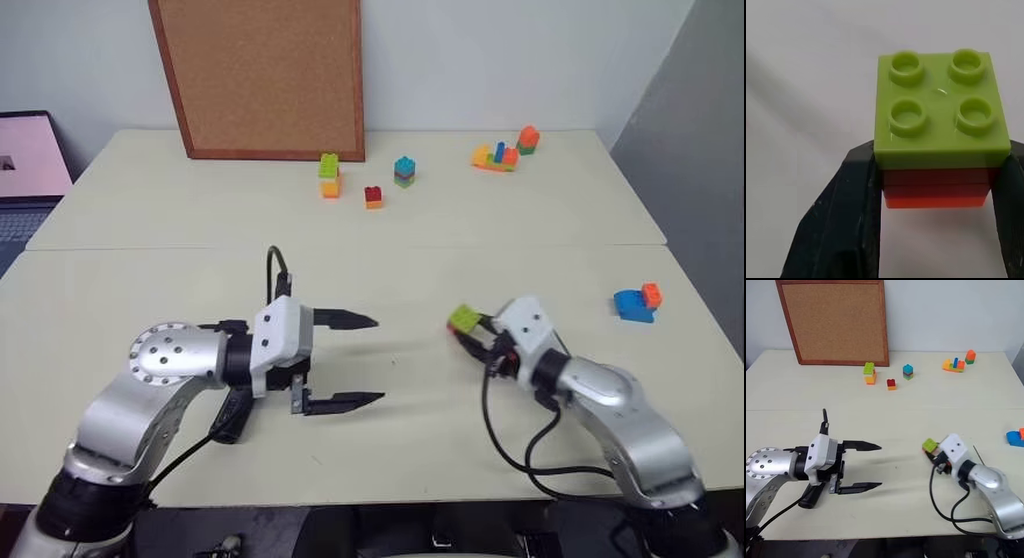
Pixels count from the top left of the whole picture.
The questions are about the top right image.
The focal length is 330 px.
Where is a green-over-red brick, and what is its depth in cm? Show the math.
Pixel: (943, 111)
Edges: (875, 131), (1006, 126)
Apparent size = √((1006 − 875)² + (131 − 126)²) = 131 px
Real size ≈ 3.2 cm
Distance from the camera = focal length × real size / apparent size = 330 × 3.2 / 131 = 8.1 cm
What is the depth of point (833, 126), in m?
0.165
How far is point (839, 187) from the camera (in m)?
0.069
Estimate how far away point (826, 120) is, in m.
0.167
